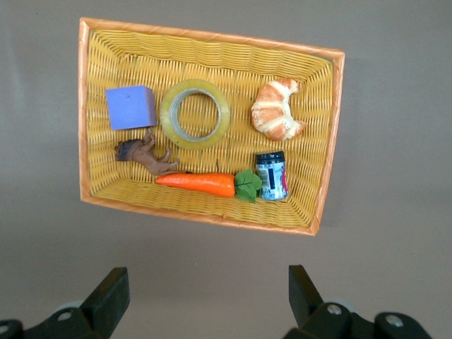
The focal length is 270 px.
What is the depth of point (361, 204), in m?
0.49
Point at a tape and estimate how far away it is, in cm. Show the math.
Pixel: (184, 88)
Edge pixels: (170, 89), (219, 139)
Apparent span = sqrt((219 - 170)**2 + (139 - 89)**2) = 70 px
Real span ~ 11.0 cm
Distance from the camera = focal length * real span / apparent span = 270 * 11.0 / 70 = 42.4 cm
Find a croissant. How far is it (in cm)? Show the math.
Pixel: (272, 119)
Edge pixels: (270, 81), (282, 140)
Apparent span = sqrt((282 - 270)**2 + (140 - 81)**2) = 60 px
Real span ~ 9.4 cm
Distance from the camera = focal length * real span / apparent span = 270 * 9.4 / 60 = 42.3 cm
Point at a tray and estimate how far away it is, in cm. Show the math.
Pixel: (120, 53)
Edge pixels: (78, 111), (335, 143)
Apparent span = sqrt((335 - 78)**2 + (143 - 111)**2) = 259 px
Real span ~ 39.6 cm
Distance from the camera = focal length * real span / apparent span = 270 * 39.6 / 259 = 41.3 cm
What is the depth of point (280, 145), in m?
0.48
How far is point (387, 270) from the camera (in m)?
0.51
